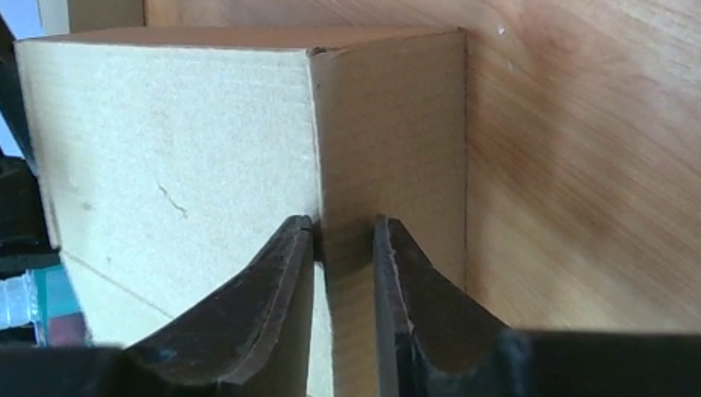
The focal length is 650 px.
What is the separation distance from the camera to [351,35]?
0.552ft

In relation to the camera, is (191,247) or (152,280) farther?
(152,280)

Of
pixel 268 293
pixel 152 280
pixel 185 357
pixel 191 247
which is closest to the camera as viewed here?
pixel 185 357

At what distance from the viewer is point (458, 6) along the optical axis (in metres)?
0.16

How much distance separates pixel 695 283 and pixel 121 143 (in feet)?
0.57

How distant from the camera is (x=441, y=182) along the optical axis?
0.17 meters

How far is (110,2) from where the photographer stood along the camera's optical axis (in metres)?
0.43

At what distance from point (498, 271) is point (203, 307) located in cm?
10.0

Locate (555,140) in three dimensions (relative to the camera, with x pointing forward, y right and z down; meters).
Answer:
(0.145, 0.046, -0.013)

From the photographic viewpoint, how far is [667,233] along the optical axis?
0.13 meters

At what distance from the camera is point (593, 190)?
13.9 centimetres

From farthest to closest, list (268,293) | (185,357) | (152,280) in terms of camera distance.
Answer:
(152,280) → (268,293) → (185,357)

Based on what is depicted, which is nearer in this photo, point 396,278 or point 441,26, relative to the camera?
point 396,278

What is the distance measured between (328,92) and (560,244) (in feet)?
0.21

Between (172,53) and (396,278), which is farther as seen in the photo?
(172,53)

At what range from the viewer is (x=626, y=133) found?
129 mm

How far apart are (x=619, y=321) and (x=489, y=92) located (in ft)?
0.20

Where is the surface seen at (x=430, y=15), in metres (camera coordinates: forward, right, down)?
(0.173, 0.022, -0.050)

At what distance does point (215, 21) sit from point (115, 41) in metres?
0.12

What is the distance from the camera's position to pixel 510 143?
0.518ft

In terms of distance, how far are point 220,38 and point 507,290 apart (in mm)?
106

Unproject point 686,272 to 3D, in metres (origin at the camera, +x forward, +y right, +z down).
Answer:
(0.124, 0.064, 0.014)

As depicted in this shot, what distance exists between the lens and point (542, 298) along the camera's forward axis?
0.16 metres
